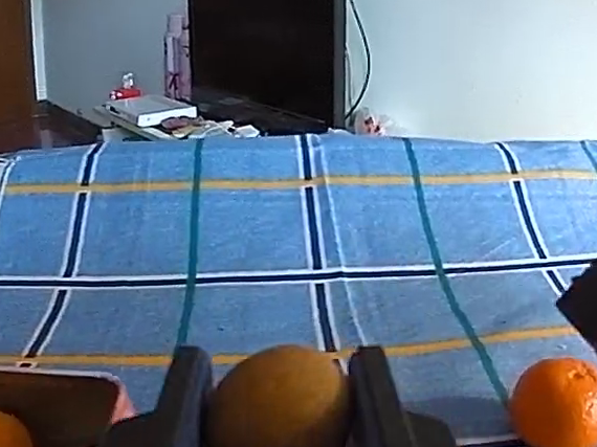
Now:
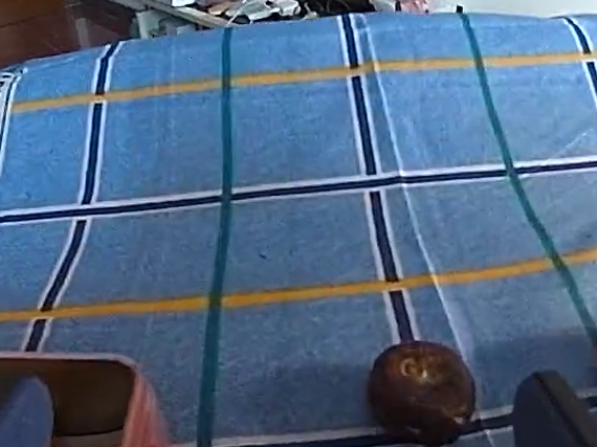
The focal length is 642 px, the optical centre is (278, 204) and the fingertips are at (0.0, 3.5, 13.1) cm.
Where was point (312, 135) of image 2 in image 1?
[268, 234]
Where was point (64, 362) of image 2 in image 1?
[65, 379]
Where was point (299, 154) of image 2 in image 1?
[255, 249]
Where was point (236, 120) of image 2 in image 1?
[202, 218]
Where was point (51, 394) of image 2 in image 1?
[34, 418]
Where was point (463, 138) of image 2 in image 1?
[399, 243]
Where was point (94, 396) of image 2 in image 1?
[76, 418]
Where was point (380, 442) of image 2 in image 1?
out of view
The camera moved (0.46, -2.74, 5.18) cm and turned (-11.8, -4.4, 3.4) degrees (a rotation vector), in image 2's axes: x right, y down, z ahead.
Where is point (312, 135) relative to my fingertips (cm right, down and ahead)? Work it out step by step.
In image 1: (268, 234)
Lens distortion: small
Corrected for the turn = (268, 234) rotated by (11.8, 4.4, -3.4) degrees = (316, 100)
Disparity in y = 100 - 135 = -35 px
Pixels from centre = 100 - 204 = -104 px
Depth = (focal length · move down - pixels from centre · move ahead) / disparity = (642 · (-2.74) - (-104) · 5.18) / (-35) = (-1759.08 - (-538.72)) / (-35) = -1220.36 / (-35) = 34.9 cm
Right of the camera = (x - centre x) · depth / focal length = (312 - 278) · 34.9 / 642 = 1.8 cm
Down from the camera = (y - centre y) · depth / focal length = (135 - 204) · 34.9 / 642 = -3.8 cm
From the fingertips = (right, down, depth) - fingertips = (1.8, -3.8, 34.9) - (0.0, 3.5, 13.1) = (1.8, -7.3, 21.8) cm
Would closing now pinch that exact spot? no
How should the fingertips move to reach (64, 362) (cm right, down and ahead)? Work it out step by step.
In image 1: (65, 379)
Lens distortion: significant, but it mostly cancels in the depth
Corrected for the turn = (65, 379) rotated by (11.8, 4.4, -3.4) degrees = (131, 251)
Disparity in y = 251 - 362 = -111 px
Pixels from centre = 251 - 204 = 47 px
Depth = (focal length · move down - pixels from centre · move ahead) / disparity = (642 · (-2.74) - 47 · 5.18) / (-111) = (-1759.08 - 243.46) / (-111) = -2002.54 / (-111) = 18.0 cm
Right of the camera ≈ -6.4 cm
Down from the camera ≈ 4.7 cm
From the fingertips = (right, down, depth) - fingertips = (-6.4, 4.7, 18.0) - (0.0, 3.5, 13.1) = (-6.4, 1.2, 4.9) cm
Would closing now pinch that exact spot? no
